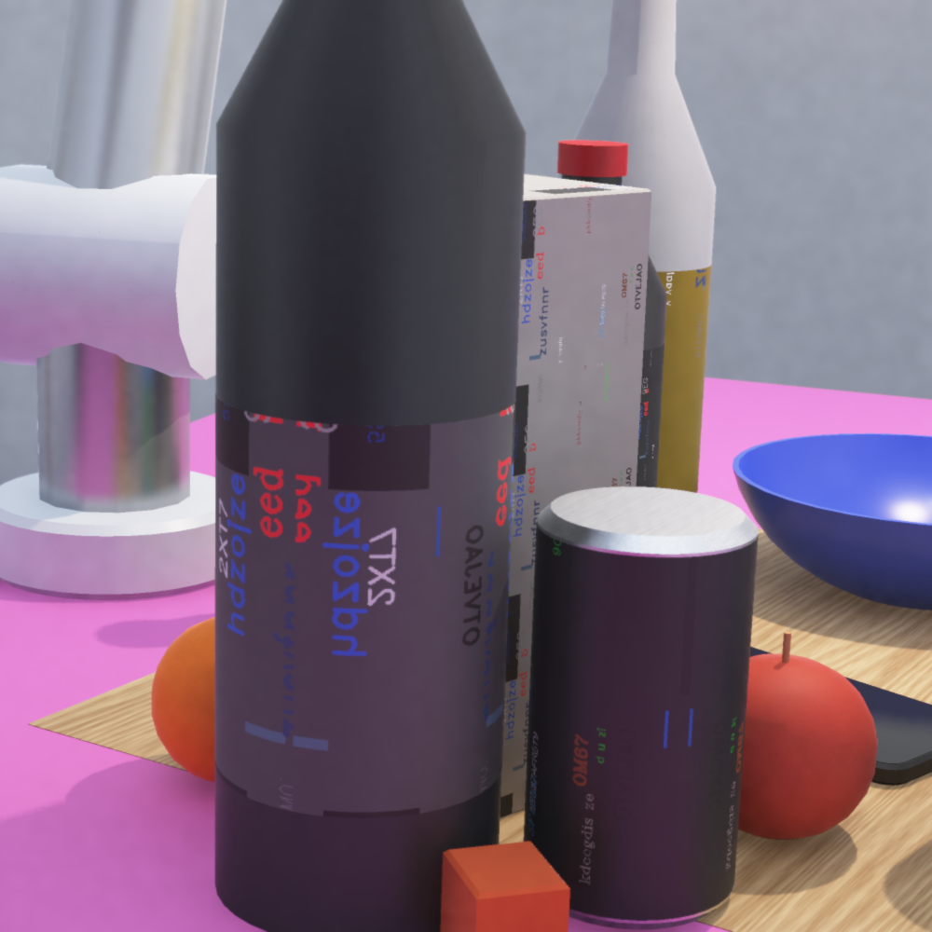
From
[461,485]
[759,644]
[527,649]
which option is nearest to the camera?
[461,485]

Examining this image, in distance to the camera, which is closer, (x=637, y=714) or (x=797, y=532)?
(x=637, y=714)

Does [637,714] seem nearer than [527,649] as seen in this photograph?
Yes

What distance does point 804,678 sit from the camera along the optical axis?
64.2cm

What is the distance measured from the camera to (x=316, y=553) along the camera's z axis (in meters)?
0.548

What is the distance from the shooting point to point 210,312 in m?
0.899

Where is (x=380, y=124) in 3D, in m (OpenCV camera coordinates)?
(-0.023, -0.090, 0.521)

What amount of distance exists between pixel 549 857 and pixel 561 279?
183 mm

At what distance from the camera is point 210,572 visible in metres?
0.909

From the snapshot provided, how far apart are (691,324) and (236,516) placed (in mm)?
400

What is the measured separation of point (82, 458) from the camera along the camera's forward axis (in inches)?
35.30

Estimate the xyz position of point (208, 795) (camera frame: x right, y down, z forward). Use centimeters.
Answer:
(-8.9, 11.3, 67.9)

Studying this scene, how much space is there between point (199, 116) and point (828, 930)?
19.37 inches

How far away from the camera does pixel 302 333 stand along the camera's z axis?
535 millimetres

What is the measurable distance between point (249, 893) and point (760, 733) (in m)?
0.170

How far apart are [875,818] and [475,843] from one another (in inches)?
6.45

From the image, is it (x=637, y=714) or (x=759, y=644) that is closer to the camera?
(x=637, y=714)

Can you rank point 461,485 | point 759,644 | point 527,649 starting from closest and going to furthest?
point 461,485 < point 527,649 < point 759,644

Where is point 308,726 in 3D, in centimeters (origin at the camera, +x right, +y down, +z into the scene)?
(-4.5, 7.4, 56.1)

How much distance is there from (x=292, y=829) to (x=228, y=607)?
2.63 inches

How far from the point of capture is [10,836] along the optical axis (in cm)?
64.1

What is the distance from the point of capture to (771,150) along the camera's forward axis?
3212mm

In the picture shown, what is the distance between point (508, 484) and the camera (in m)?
0.575
